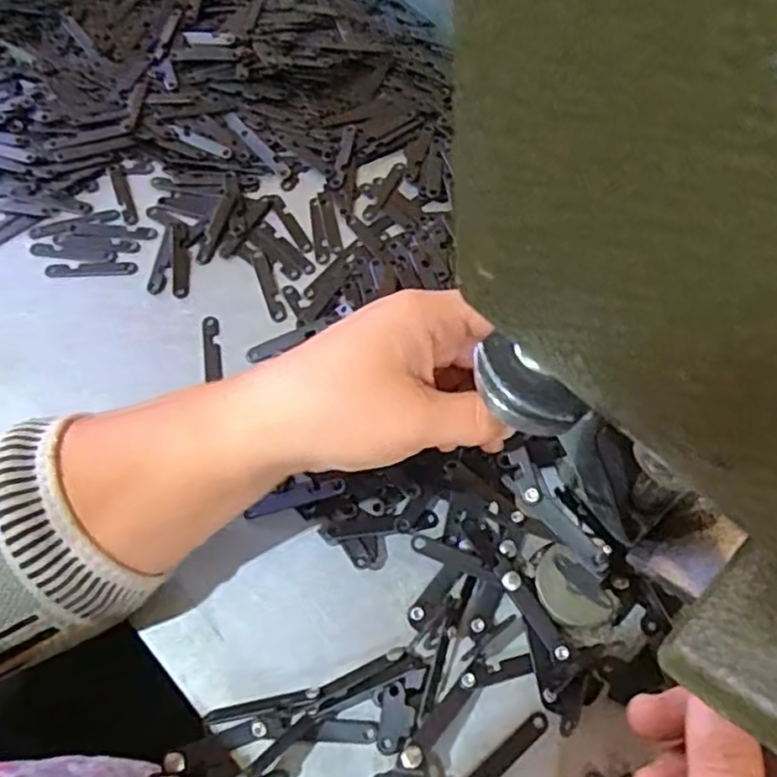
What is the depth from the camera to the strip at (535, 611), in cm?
30.1
